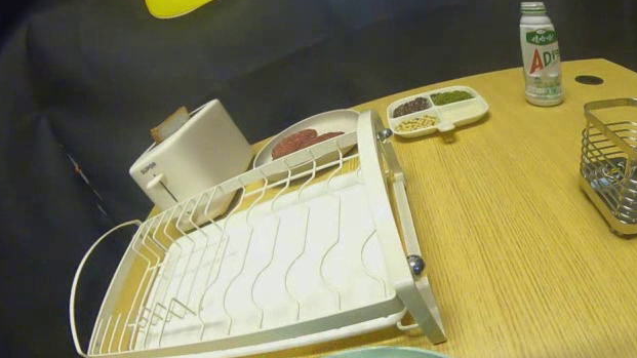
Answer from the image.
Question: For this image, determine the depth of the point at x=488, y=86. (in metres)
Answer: 0.555 meters.

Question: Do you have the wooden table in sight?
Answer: Yes.

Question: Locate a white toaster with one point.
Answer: x=191, y=153

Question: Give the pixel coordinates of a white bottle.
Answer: x=540, y=55

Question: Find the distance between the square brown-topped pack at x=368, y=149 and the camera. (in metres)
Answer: Not in view.

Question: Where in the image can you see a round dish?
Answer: x=304, y=137

